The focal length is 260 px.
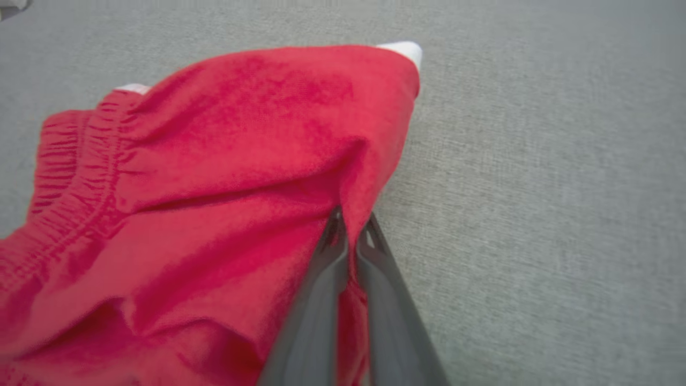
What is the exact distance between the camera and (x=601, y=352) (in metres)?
0.10

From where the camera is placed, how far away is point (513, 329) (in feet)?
0.34

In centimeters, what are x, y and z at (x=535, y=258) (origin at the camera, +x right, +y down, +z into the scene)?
(8.4, 2.9, 11.3)

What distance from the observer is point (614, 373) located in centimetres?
9.5

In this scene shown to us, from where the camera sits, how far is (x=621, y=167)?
0.13 m

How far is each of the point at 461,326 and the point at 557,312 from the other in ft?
0.13

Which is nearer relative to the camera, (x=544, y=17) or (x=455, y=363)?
(x=455, y=363)

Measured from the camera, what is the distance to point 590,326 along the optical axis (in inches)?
4.01

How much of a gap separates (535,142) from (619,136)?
0.05 meters

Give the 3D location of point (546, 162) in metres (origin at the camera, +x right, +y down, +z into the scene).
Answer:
(0.105, -0.015, 0.133)

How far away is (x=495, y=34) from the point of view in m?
0.18

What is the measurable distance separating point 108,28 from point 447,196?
11.31 inches

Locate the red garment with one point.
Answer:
[224,176]

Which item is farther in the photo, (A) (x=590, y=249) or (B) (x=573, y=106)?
(B) (x=573, y=106)

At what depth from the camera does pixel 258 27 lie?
0.19 metres

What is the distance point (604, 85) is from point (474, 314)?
17.0 cm

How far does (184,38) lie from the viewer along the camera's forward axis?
191 mm

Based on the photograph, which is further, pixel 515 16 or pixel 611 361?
pixel 515 16
